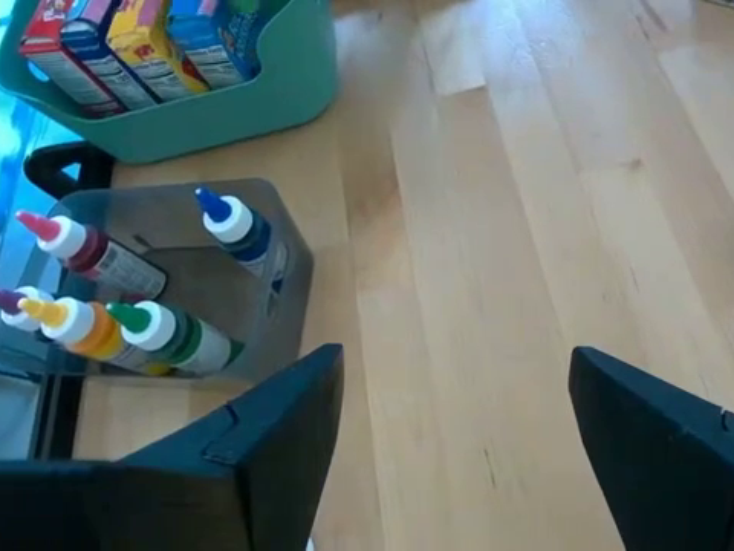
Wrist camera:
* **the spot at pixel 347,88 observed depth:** 19 inches.
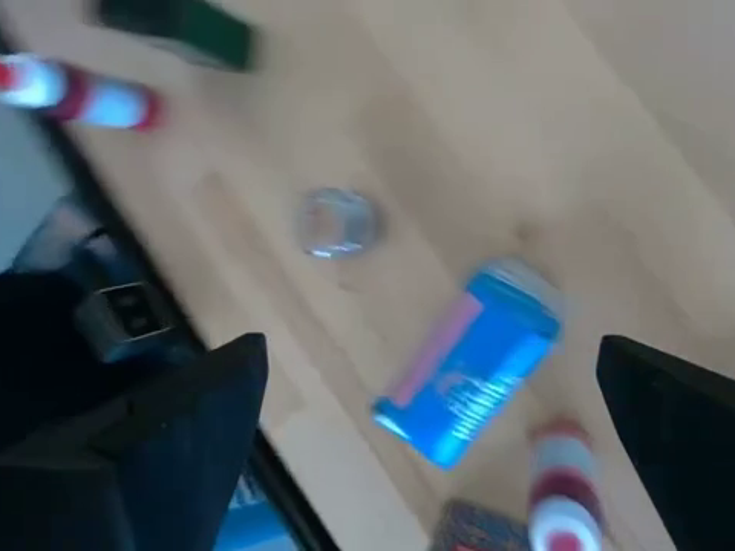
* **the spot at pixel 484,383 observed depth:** 7 inches.
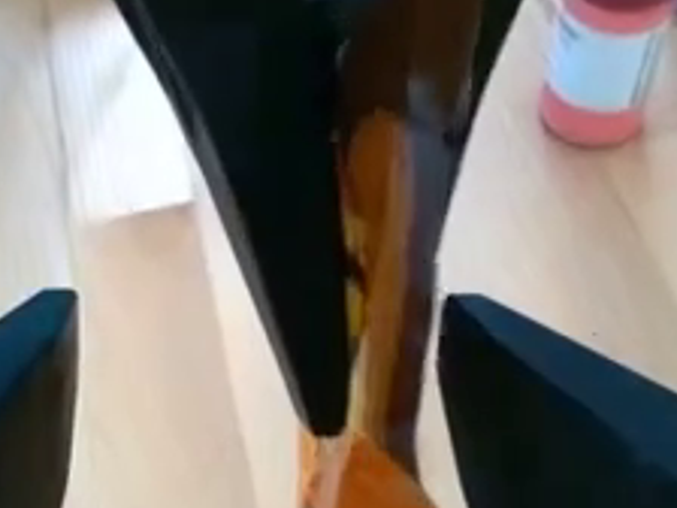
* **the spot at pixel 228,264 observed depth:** 13 inches.
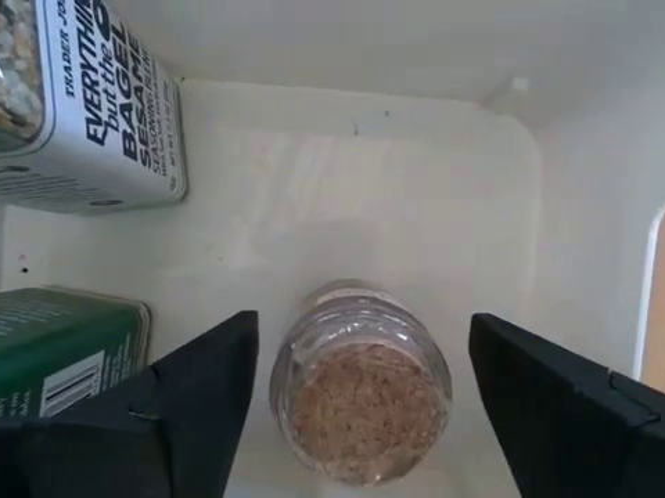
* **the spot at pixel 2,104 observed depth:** 3 inches.
